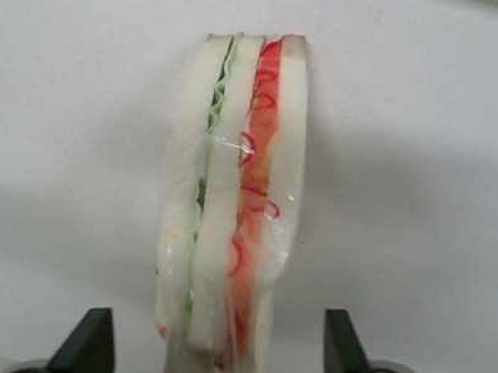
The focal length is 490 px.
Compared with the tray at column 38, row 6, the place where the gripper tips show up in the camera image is lower.
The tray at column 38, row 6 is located 167 mm from the end effector's fingertips.
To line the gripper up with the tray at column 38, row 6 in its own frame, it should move 89 mm left and 116 mm up.
